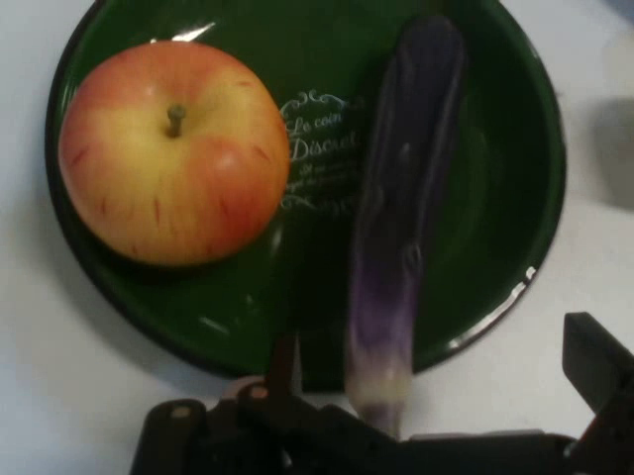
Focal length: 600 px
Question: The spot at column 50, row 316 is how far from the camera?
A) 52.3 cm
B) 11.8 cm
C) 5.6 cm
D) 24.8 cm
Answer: D)

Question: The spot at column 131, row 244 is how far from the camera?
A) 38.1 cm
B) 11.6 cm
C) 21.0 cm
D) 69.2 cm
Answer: C)

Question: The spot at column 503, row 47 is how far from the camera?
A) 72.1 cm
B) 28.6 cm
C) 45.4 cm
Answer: B)

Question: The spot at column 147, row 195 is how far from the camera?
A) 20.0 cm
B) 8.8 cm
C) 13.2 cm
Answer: A)

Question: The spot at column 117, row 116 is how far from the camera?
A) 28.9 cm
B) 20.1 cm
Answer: B)

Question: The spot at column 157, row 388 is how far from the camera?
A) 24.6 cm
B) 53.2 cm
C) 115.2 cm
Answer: A)

